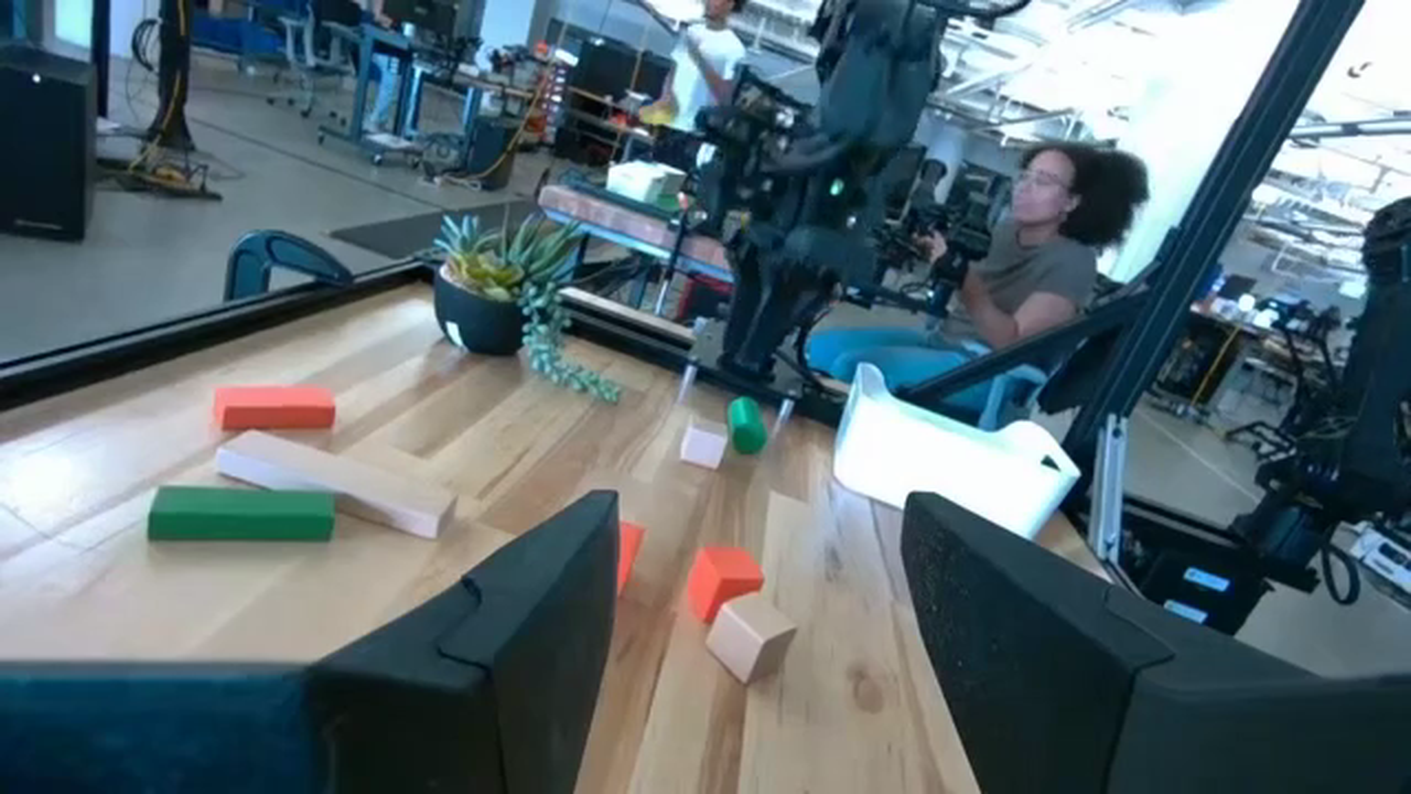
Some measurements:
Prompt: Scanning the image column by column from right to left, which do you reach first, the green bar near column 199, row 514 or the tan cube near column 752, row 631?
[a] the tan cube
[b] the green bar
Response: a

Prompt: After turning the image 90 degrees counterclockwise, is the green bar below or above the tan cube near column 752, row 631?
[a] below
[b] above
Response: a

